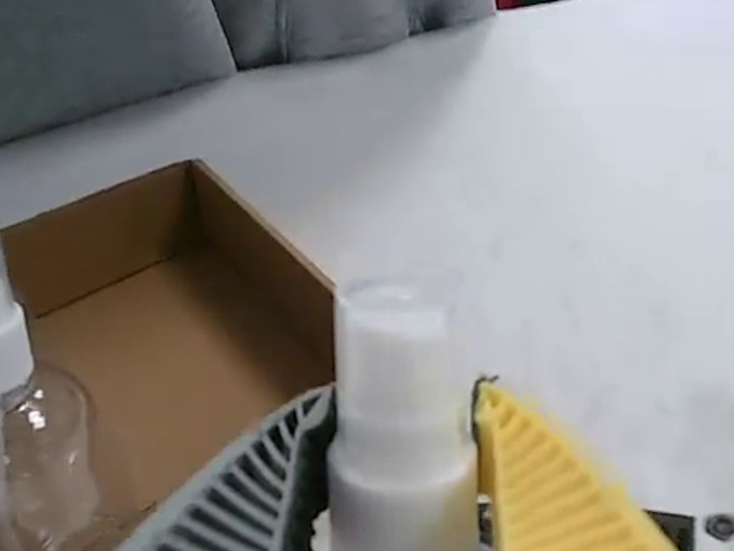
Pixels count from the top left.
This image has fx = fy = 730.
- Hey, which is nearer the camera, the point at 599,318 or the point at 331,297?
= point at 331,297
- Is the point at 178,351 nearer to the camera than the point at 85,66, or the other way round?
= point at 178,351
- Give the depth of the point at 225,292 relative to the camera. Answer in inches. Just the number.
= 14.5
